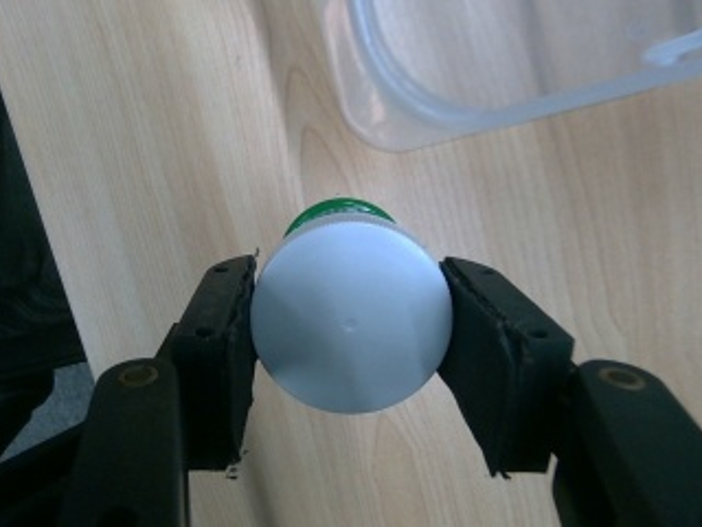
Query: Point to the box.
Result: column 523, row 66
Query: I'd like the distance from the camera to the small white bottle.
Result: The depth at the small white bottle is 8.9 cm.
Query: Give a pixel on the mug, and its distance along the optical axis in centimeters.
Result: No mug in view, so I can't say.
